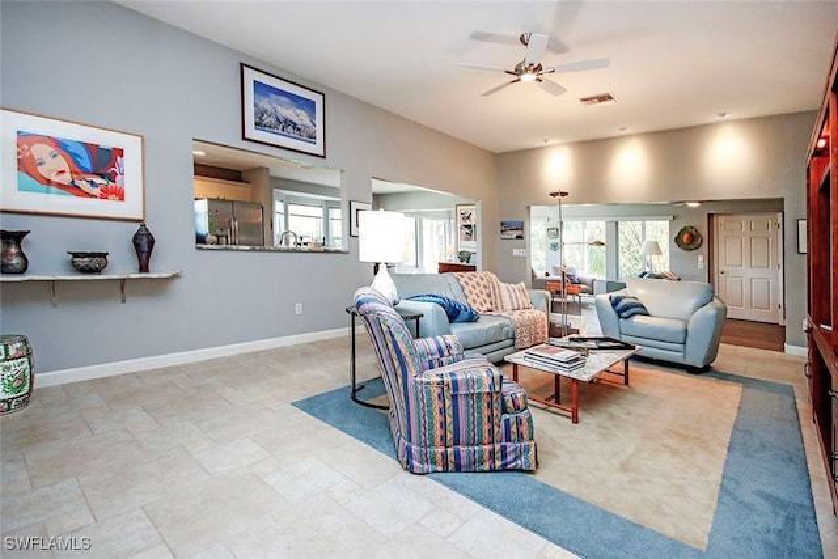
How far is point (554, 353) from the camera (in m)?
2.809
